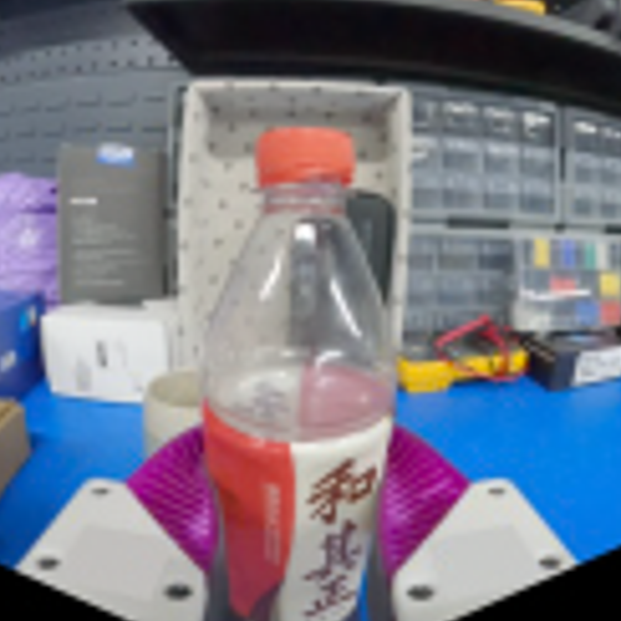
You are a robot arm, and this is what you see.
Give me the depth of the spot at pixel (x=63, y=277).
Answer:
Roughly 47.3 centimetres
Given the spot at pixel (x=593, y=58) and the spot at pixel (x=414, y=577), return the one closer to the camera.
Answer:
The spot at pixel (x=414, y=577)
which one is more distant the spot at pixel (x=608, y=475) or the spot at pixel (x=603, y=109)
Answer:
The spot at pixel (x=603, y=109)
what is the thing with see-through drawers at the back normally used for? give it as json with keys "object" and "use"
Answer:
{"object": "storage drawers", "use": "sorting and storing small parts"}
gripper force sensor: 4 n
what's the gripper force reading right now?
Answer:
4 n
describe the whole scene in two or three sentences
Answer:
a plastic drink bottle with a red cap is right in front of the gripper, whose purple ridged fingers are on either side of it. behind it is a blue work surface with several boxes, a patterned open box and a yellow item with red wire on it. further back there are clear plastic storage drawers and a dark pegboard wall.
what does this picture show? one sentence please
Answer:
a clear plastic bottle with a red cap and a red and white label sits between the purple and white fingers of a gripper, above a blue work surface.
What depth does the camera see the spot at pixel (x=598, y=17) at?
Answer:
Roughly 40.7 centimetres
